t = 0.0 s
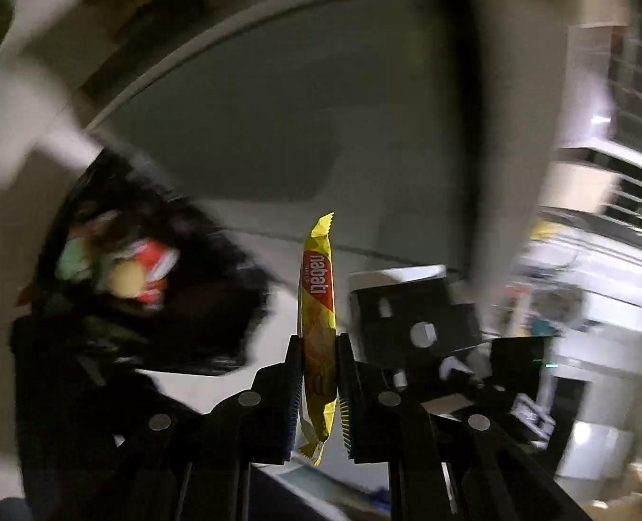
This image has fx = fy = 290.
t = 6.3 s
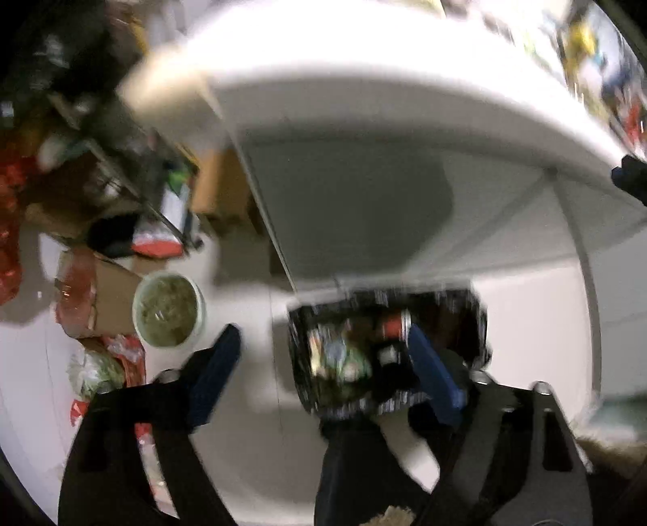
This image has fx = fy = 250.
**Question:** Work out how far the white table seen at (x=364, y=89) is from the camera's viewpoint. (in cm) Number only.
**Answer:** 12.1

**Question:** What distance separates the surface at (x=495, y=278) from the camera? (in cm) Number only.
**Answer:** 87.9

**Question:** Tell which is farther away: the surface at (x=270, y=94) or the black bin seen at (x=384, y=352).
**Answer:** black bin seen at (x=384, y=352)

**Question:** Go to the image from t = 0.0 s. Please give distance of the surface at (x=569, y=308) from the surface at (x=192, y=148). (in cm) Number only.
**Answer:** 200.0

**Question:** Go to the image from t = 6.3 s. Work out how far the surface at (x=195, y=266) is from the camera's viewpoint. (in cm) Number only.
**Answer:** 86.0

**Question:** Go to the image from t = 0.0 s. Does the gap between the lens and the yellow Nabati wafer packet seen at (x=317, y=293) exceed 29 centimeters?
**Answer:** no

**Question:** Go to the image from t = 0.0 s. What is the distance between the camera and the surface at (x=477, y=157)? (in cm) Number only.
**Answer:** 19.6

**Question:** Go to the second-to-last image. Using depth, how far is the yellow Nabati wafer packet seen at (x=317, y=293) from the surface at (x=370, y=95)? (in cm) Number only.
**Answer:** 16.5

